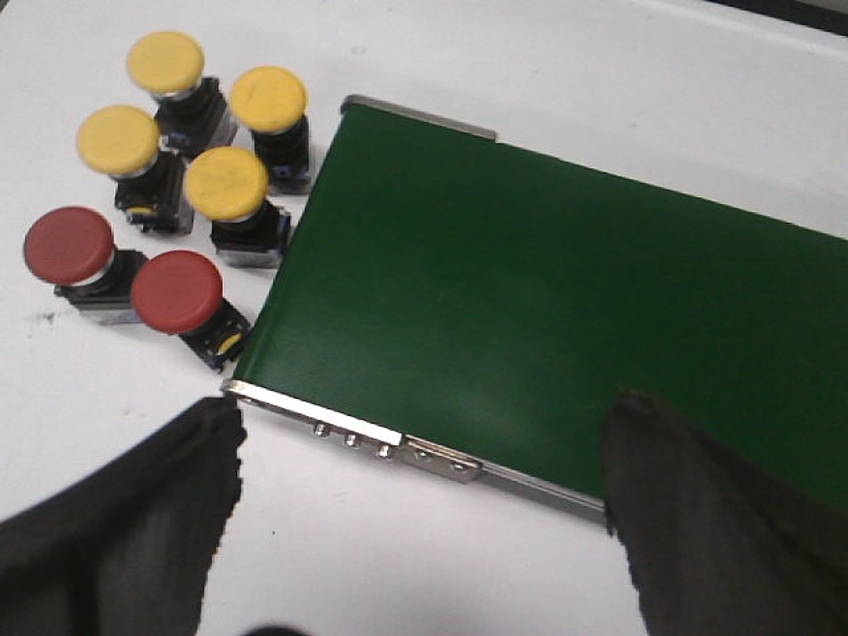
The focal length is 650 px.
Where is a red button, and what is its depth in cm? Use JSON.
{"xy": [178, 288], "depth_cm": 28.0}
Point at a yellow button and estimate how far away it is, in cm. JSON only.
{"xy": [269, 96], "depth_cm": 32.1}
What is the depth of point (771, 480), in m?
0.083
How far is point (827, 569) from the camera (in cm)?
6.6
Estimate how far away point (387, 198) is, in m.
0.306
